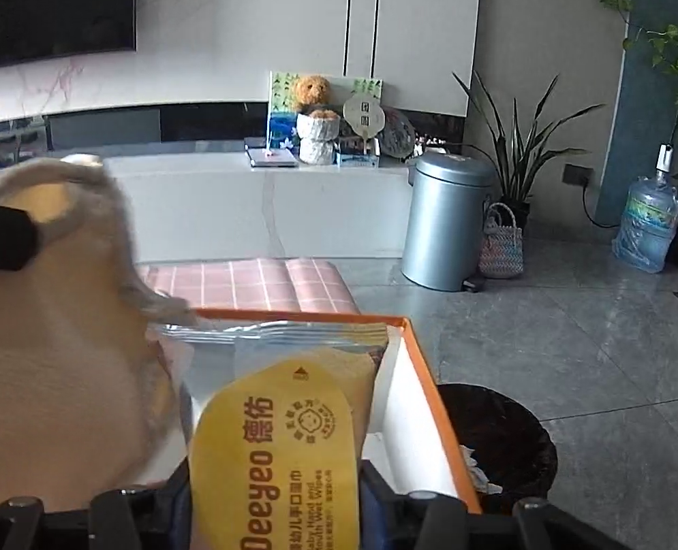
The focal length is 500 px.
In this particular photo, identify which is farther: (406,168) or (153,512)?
(406,168)

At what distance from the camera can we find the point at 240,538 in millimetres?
102

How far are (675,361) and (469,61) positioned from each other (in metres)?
1.271

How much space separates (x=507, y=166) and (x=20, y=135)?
173.7 centimetres

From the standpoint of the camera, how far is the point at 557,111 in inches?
76.75

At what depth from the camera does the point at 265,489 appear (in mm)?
111

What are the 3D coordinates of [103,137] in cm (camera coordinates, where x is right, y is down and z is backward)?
(-80.5, -50.7, -162.1)

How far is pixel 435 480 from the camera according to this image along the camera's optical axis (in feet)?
0.887

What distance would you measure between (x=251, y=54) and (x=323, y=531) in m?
1.740

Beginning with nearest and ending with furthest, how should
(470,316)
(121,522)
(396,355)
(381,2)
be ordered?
(121,522), (396,355), (470,316), (381,2)

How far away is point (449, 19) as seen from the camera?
1.693 m

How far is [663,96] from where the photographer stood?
1971 mm

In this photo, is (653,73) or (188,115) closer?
(188,115)

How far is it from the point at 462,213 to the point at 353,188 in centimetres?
36.3

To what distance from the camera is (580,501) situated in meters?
0.870

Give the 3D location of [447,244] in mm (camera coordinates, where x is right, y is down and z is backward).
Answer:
(331, -99, -1548)

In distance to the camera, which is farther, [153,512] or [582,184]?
[582,184]

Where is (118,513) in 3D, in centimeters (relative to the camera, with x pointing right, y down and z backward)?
(-3.8, 4.1, -7.7)

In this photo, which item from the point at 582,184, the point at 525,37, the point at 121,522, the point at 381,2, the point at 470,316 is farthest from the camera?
the point at 582,184

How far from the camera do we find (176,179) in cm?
149.8

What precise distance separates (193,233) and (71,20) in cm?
83.1

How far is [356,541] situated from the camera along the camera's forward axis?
106mm

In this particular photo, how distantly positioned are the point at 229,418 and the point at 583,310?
67.65 inches
